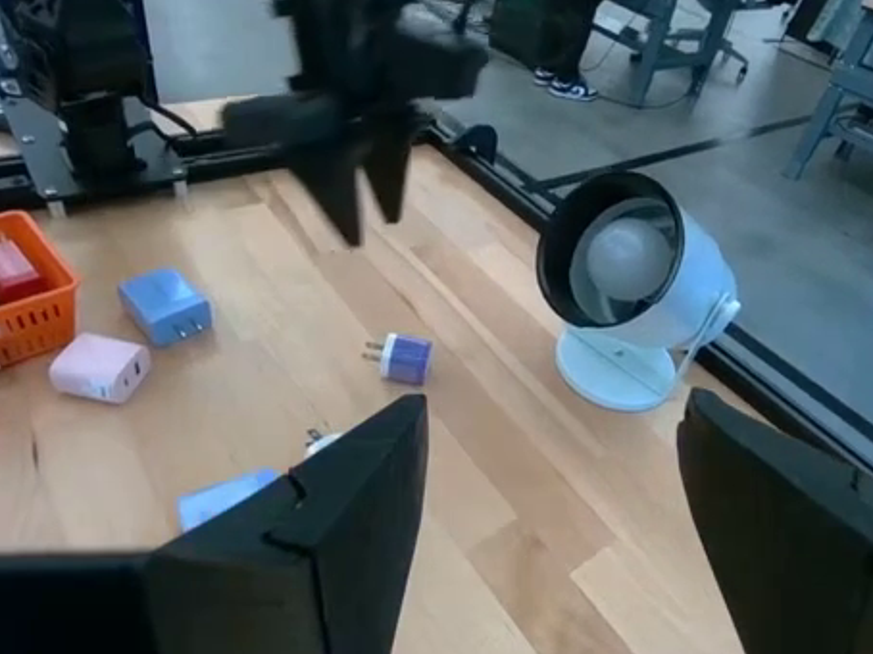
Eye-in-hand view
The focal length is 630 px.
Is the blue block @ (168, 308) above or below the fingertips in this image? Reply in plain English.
In the image, the blue block @ (168, 308) is above the fingertips.

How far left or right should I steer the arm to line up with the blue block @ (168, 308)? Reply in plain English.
Compared with the fingertips, the blue block @ (168, 308) sits off to the side by 261 mm to the left.

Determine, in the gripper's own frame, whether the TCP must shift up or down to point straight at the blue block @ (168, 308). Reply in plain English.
For pointing at the blue block @ (168, 308), the required vertical shift in the gripper's own frame is down.

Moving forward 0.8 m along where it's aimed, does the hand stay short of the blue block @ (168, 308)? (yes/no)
No

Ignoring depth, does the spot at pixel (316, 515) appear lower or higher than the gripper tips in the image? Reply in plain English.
The spot at pixel (316, 515) is lower in the image.

